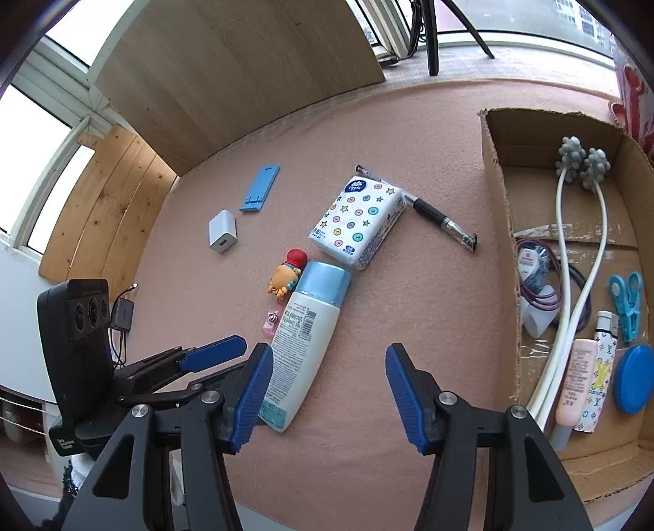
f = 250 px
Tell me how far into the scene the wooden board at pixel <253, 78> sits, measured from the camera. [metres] about 0.320 metres
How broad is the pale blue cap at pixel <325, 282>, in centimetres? about 3.8 centimetres
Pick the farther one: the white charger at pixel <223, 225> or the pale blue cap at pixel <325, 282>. the white charger
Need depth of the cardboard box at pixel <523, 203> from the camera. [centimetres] about 15.3 centimetres
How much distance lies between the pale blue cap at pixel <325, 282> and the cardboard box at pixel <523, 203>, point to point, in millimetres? about 178 millimetres
